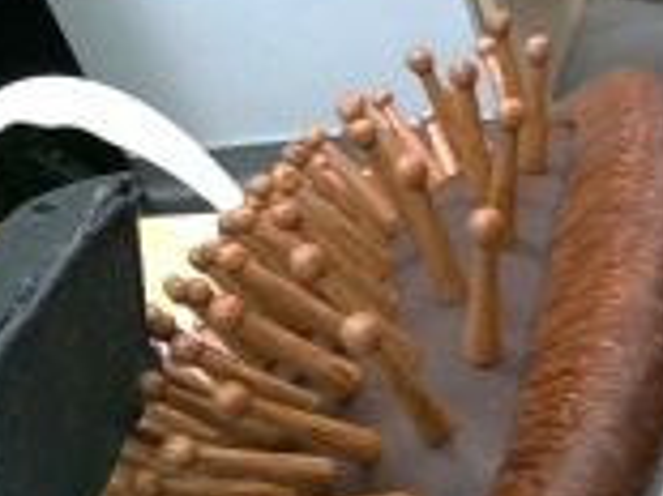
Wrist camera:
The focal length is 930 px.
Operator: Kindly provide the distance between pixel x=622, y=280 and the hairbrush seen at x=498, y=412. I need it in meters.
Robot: 0.017
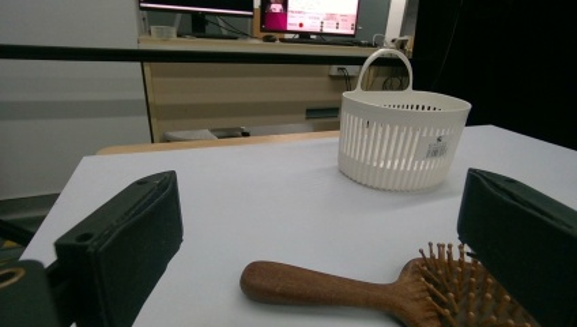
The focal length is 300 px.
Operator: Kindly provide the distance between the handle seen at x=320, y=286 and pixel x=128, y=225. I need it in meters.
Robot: 0.157
